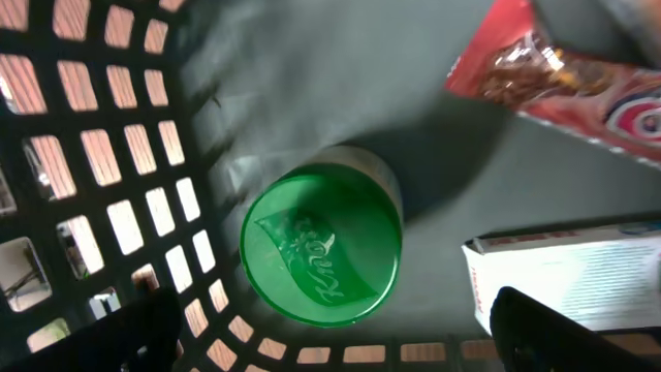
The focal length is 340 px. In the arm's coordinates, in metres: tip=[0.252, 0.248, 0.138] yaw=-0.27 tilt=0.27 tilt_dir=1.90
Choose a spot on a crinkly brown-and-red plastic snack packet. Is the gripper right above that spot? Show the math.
Crinkly brown-and-red plastic snack packet: at (591, 96)
Where the gripper would land: (344, 252)
Error right in the picture ≈ 0.106 m
Error up in the picture ≈ 0.059 m
Picture right, in the arm's axes = (cos(yaw), sin(yaw)) = (cos(-0.27), sin(-0.27)) = (0.964, -0.267)
Picture up, in the arm's axes = (-sin(yaw), cos(yaw)) = (0.267, 0.964)
Move = error right × picture right + error up × picture up = 0.106 × (0.964, -0.267) + 0.059 × (0.267, 0.964) = (0.118, 0.029) m
Target = tip + move = (0.252, 0.248) + (0.118, 0.029) = (0.370, 0.277) m
Length of the move = √(0.118² + 0.029²) = 0.122 m
Lined up (within 0.02 m)? 0.122 ≥ 0.02, so no
